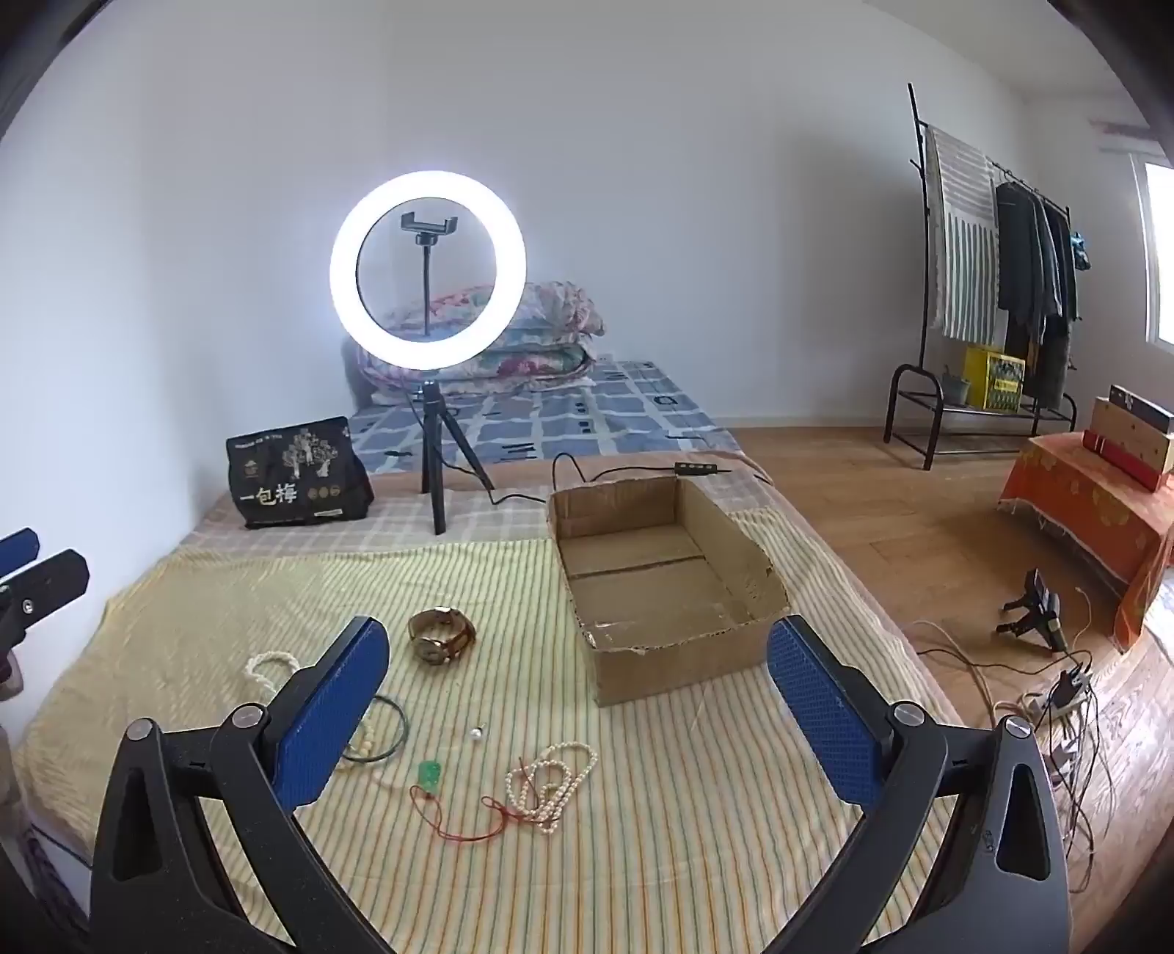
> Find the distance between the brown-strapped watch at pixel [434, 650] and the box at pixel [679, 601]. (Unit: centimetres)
My estimate is 23.1 cm.
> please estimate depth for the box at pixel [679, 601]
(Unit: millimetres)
Somewhere near 418 mm.
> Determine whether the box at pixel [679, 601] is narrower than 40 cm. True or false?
True.
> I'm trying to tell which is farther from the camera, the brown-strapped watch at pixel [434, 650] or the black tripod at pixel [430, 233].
I'd go with the black tripod.
